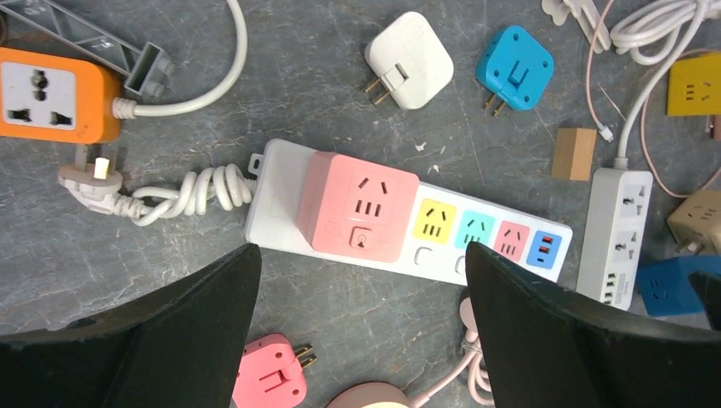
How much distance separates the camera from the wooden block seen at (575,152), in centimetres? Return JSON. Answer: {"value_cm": 34.9}
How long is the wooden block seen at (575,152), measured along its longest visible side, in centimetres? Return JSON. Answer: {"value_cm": 5.0}
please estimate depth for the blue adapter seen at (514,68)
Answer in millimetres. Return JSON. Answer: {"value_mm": 321}
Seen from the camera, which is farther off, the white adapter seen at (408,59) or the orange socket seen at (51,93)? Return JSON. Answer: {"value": "white adapter"}
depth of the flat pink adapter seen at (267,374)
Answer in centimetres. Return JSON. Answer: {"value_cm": 30.2}
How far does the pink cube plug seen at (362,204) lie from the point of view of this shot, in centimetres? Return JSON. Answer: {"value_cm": 22.2}
